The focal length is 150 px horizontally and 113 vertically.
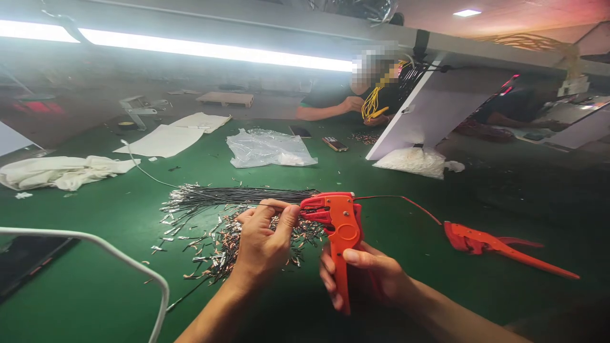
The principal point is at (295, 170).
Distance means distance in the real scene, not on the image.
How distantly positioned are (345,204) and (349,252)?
68mm

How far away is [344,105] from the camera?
0.699 meters

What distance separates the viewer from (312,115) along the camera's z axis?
78.5 centimetres

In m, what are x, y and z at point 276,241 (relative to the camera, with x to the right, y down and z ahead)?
(-0.019, 0.097, 0.154)

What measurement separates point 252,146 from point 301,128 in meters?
0.364

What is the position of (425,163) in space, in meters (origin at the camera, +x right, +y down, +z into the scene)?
(0.379, -0.027, 0.436)

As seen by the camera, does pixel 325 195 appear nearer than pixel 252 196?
Yes

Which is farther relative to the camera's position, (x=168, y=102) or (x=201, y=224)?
(x=168, y=102)

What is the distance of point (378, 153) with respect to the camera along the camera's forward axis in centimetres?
51.2

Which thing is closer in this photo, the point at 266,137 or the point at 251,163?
the point at 251,163

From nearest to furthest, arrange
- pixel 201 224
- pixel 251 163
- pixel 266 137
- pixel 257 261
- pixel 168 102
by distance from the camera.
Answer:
pixel 257 261 < pixel 201 224 < pixel 251 163 < pixel 266 137 < pixel 168 102

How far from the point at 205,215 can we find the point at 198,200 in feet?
0.168

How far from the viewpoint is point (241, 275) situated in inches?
5.85

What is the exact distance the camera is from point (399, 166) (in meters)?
0.464

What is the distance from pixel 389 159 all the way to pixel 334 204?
40.3cm

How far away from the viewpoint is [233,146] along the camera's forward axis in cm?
45.6

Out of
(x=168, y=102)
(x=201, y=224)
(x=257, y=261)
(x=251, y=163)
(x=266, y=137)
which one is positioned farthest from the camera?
(x=168, y=102)

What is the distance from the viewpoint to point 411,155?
17.53 inches

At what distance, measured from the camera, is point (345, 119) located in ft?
3.040

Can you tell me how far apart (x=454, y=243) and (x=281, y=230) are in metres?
0.347

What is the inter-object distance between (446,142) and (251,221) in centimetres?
108.9

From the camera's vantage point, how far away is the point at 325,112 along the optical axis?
756 mm

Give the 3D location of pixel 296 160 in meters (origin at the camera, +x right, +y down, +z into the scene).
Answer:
(0.006, -0.039, 0.455)
